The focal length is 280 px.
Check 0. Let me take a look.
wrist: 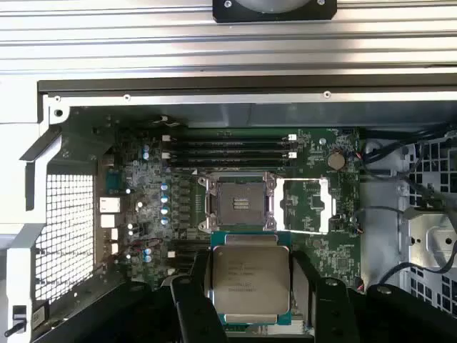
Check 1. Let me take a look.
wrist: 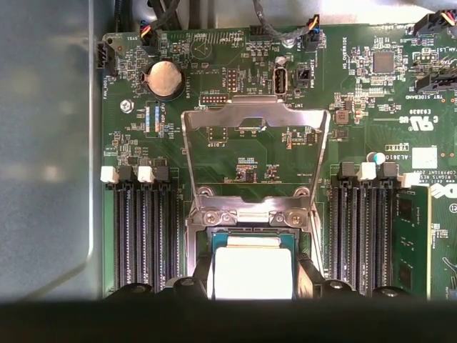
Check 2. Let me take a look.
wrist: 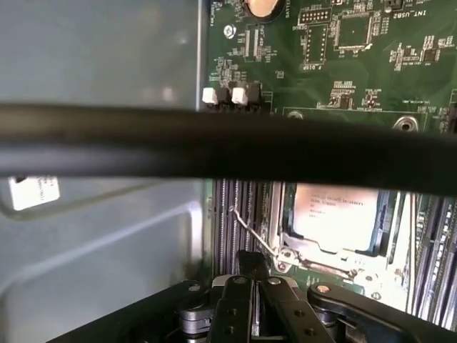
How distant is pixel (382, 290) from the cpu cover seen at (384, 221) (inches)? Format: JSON {"estimate_in": 1.6}
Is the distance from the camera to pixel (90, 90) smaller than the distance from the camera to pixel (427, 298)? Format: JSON {"estimate": true}
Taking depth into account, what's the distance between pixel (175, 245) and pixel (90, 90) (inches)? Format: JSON {"estimate_in": 4.6}
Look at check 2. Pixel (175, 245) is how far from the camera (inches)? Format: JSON {"estimate_in": 7.8}
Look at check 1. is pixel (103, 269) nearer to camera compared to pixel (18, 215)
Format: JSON {"estimate": false}
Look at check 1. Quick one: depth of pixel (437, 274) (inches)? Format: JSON {"estimate_in": 6.1}
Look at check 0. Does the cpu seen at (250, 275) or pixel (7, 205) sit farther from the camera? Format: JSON {"estimate": "pixel (7, 205)"}
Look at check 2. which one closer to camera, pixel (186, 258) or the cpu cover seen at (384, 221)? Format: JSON {"estimate": "cpu cover seen at (384, 221)"}
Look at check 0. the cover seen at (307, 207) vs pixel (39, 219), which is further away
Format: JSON {"estimate": "cover seen at (307, 207)"}
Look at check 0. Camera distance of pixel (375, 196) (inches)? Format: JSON {"estimate_in": 13.8}
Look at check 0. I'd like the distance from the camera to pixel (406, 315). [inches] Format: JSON {"estimate_in": 3.6}
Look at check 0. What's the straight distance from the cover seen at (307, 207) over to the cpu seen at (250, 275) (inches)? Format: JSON {"estimate_in": 8.0}
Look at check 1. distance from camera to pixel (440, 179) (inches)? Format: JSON {"estimate_in": 6.1}
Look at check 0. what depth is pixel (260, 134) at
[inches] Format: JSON {"estimate_in": 13.4}
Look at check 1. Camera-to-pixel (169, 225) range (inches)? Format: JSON {"estimate_in": 6.4}
